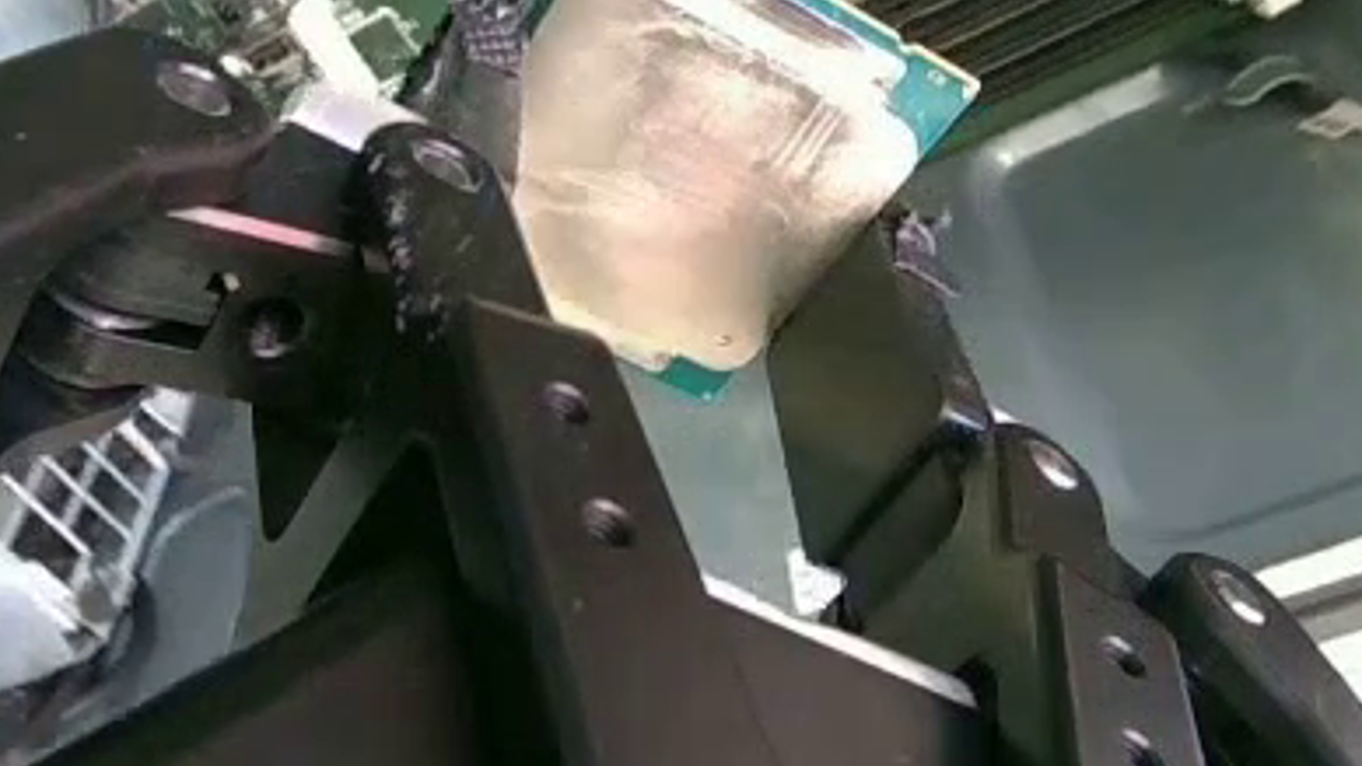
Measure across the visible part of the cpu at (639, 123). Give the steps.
Physical size ≈ 4.1 cm
Opposite edges: (524, 57), (845, 243)
Size in the image = √((845 − 524)² + (243 − 57)²) = 371 px
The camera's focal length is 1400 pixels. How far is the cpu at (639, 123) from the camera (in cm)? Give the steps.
Distance = focal length × physical size ÷ size in the image = 1400 × 4.1 ÷ 371 = 15.5 cm
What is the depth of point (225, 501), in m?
0.39
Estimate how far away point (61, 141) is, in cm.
9.1
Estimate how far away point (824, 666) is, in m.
0.09
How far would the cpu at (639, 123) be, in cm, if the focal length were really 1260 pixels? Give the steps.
Distance = focal length × physical size ÷ size in the image = 1260 × 4.1 ÷ 371 = 13.9 cm
